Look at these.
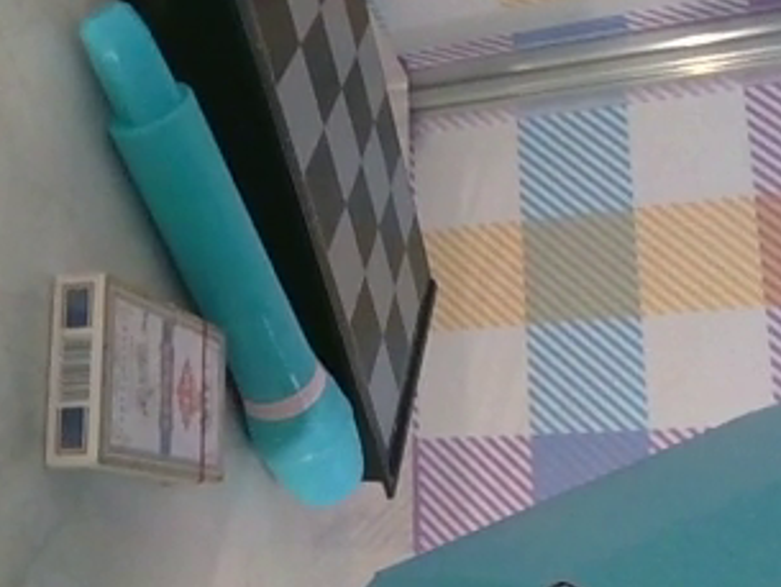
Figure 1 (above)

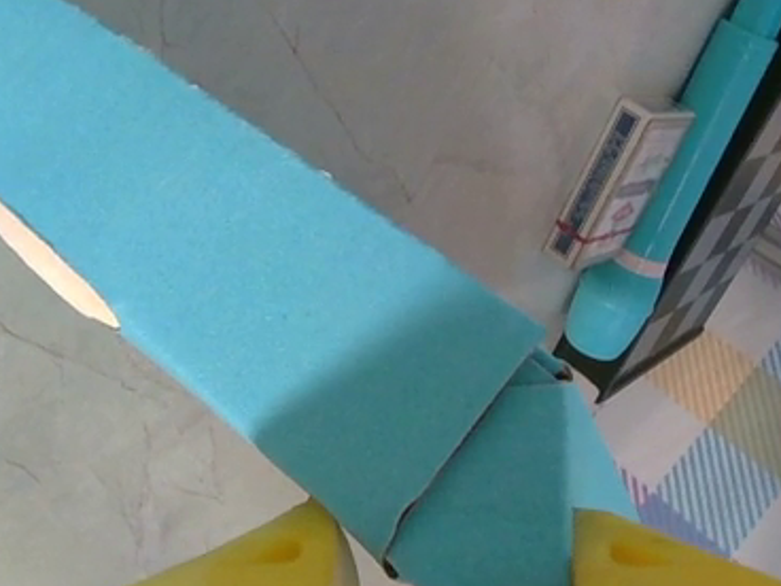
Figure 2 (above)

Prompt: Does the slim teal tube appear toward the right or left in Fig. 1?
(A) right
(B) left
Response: (B)

